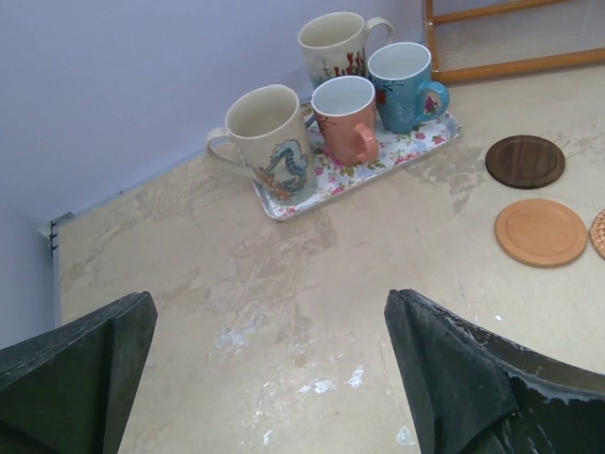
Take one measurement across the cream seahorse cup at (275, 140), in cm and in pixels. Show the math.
Actual size ≈ 12.9 cm
Endpoints: (228, 110), (314, 166)
Size in pixels = √((314 - 228)² + (166 - 110)²) = 103 px
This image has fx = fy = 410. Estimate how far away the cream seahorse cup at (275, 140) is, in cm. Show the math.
Distance = focal length · actual size / size in pixels = 410 · 12.9 / 103 = 51.3 cm
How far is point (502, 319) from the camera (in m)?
0.41
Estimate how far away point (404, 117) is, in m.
0.56
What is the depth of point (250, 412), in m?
0.42
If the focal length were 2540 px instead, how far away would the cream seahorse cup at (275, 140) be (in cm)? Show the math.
Distance = focal length · actual size / size in pixels = 2540 · 12.9 / 103 = 318.1 cm
